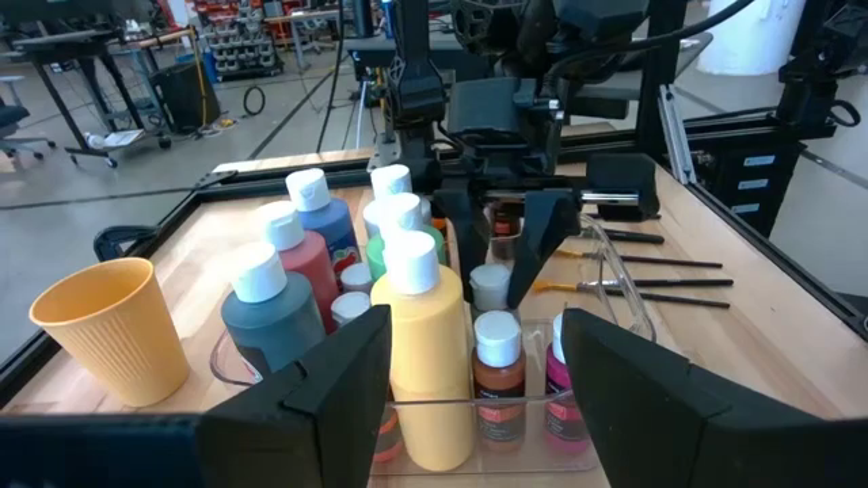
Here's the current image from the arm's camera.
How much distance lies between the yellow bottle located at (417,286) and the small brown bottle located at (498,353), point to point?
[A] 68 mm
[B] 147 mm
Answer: A
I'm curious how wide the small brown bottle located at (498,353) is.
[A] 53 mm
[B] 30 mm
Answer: B
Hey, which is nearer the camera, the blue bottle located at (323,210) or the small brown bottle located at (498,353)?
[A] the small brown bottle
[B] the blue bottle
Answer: A
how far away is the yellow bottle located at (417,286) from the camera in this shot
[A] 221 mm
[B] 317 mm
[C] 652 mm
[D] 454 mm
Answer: A
